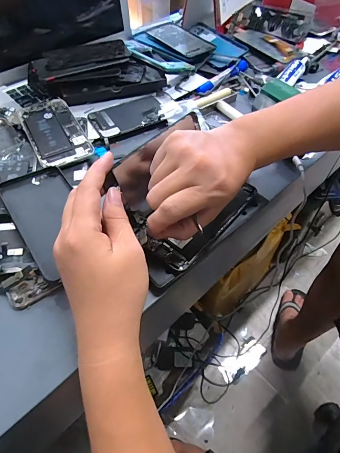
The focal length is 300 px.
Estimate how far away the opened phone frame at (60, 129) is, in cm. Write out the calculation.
Opposite edges: (39, 102), (70, 163)
Real size ≈ 10.1 cm
Size in pixels = √((70 - 39)² + (163 - 102)²) = 68 px
Depth = focal length · real size / size in pixels = 300 · 10.1 / 68 = 44.6 cm
